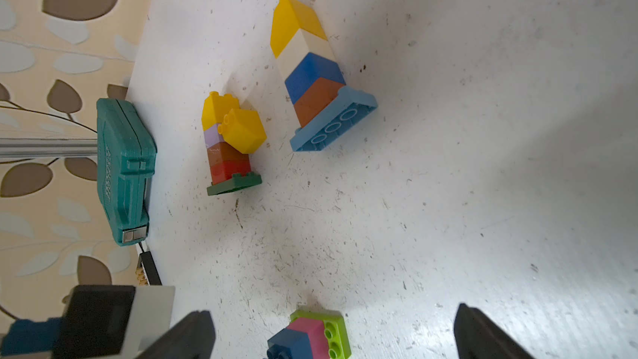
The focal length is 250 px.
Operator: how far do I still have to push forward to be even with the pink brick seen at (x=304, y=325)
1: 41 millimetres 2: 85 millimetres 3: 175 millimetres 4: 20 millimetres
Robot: 2
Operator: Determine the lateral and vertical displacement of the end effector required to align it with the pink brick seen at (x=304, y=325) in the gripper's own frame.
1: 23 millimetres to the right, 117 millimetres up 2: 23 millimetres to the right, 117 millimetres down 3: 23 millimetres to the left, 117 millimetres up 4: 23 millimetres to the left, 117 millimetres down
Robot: 4
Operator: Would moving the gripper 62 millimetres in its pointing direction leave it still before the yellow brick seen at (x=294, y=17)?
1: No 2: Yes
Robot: 2
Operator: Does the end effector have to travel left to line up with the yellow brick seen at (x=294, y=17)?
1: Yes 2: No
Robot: 1
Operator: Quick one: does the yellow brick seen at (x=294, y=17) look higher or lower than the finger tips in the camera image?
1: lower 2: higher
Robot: 2
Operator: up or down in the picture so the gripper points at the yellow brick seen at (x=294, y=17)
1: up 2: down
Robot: 1
